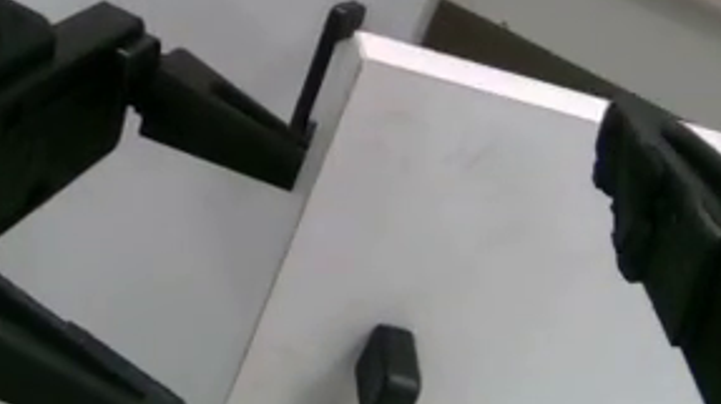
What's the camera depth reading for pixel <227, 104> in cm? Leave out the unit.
25.9
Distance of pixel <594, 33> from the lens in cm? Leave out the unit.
40.9
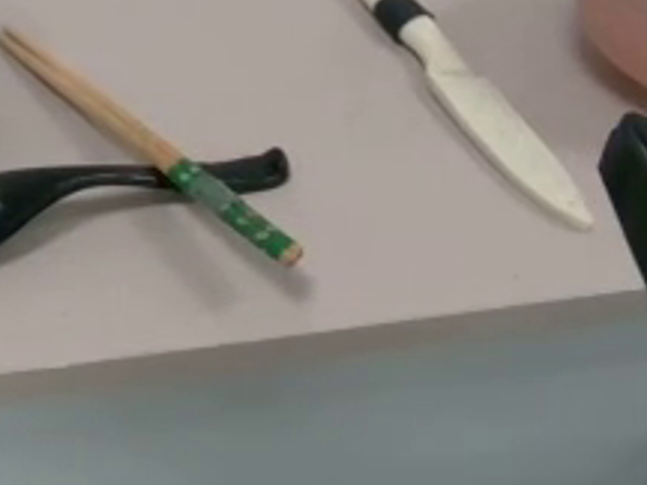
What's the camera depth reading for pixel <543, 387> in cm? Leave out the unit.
45.2
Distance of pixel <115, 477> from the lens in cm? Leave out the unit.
42.1
